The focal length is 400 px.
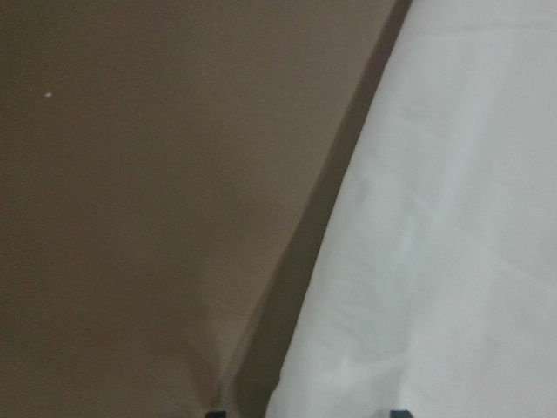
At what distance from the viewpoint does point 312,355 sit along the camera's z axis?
0.535 feet

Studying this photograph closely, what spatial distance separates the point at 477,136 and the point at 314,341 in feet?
0.371

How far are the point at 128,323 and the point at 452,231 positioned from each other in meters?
0.138

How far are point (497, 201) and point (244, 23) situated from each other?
0.132 m

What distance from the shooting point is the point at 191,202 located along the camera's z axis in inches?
6.20

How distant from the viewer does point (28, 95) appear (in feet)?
0.482

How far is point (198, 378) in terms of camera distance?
0.159m

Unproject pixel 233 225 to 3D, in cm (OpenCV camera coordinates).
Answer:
(-1.8, 0.6, 16.1)

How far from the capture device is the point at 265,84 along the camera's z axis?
0.531 feet

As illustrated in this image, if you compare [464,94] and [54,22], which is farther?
[464,94]

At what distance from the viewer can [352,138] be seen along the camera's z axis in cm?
16.9

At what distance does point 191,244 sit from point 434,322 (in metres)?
0.107

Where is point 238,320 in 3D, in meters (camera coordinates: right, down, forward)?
(-0.016, 0.044, 0.162)

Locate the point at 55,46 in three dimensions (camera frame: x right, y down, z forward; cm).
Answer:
(-8.2, -6.1, 14.8)

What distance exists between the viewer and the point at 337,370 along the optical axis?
6.48 inches

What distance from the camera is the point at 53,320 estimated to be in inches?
5.89

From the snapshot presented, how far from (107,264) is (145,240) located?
0.65 inches

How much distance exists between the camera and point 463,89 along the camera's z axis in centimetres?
17.6

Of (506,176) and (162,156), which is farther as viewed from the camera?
(506,176)
